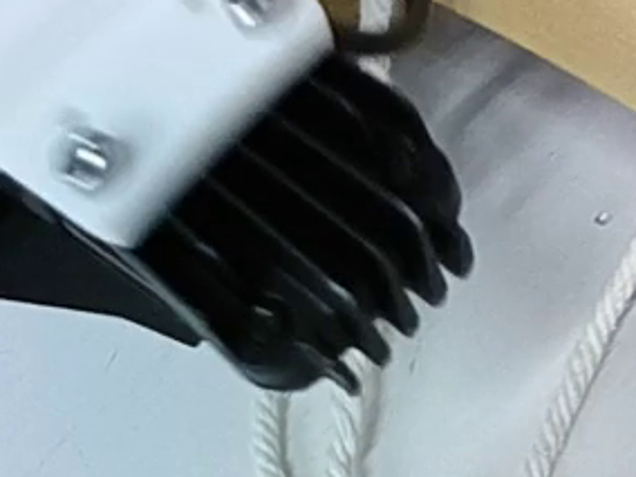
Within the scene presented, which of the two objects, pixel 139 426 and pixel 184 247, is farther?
pixel 139 426

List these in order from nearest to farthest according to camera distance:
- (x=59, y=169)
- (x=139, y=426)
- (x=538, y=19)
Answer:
(x=59, y=169), (x=538, y=19), (x=139, y=426)

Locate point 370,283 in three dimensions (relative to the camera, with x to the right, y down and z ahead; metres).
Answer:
(0.006, 0.005, 0.085)

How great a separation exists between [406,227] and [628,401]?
0.114 m

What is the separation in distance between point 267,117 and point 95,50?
0.023m

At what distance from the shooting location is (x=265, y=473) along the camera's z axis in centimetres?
18.5

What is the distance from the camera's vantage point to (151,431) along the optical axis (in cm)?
20.3

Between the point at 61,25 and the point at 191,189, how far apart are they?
2.8cm

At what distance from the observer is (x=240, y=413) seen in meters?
0.197

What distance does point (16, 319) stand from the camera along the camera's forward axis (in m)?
0.240

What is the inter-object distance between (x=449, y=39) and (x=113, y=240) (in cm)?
19.4

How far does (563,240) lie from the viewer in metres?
0.196

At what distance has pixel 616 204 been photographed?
0.197 m

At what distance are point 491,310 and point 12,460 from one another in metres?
0.145

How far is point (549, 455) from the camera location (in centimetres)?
16.8

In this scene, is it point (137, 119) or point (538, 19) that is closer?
point (137, 119)

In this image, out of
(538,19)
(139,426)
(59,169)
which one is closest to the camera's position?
(59,169)

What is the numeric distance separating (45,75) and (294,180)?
33 mm

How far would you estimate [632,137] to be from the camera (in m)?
0.207

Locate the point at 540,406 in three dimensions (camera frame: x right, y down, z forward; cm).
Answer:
(5.3, 3.8, 17.5)

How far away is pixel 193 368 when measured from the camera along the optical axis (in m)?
0.210

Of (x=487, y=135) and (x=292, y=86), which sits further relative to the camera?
(x=487, y=135)

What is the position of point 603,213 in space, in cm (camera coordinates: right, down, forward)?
(7.6, -0.8, 19.7)
